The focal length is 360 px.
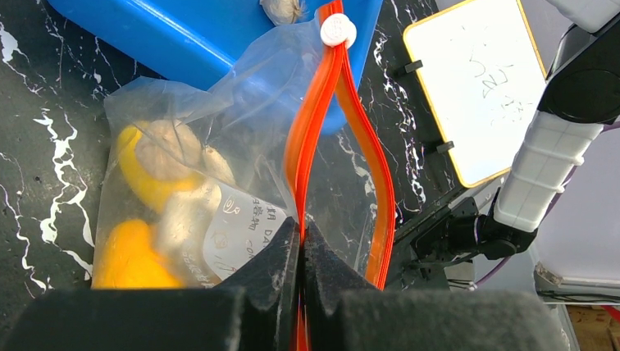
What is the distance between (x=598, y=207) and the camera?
2.224 ft

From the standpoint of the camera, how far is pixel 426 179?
605 millimetres

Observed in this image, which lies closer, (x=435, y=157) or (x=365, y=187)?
(x=365, y=187)

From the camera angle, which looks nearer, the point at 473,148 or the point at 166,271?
the point at 166,271

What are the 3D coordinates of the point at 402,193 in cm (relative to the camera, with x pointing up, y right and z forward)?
(-2.8, 14.6, 56.2)

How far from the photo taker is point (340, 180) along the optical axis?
1.608ft

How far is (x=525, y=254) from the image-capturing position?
76.6 cm

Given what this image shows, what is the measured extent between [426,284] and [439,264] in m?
0.04

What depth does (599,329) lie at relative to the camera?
2.26 meters

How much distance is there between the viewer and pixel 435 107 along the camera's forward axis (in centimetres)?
60.2

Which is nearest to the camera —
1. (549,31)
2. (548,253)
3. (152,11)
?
(152,11)

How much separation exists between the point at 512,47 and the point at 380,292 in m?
0.70

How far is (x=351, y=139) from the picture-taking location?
1.691 feet

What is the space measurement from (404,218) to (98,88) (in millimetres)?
440

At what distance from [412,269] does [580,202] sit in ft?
1.37

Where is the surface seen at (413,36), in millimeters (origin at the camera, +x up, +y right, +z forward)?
(230, 172, 588)

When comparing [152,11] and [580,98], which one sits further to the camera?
[580,98]

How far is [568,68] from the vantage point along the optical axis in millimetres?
298

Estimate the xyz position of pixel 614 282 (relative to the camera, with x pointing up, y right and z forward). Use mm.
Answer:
(-210, 598, 690)

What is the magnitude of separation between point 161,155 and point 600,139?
2.424ft

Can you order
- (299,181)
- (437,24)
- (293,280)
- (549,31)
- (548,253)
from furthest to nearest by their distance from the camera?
(548,253), (549,31), (437,24), (299,181), (293,280)

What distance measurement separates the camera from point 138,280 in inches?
10.10

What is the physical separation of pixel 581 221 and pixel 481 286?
264 mm
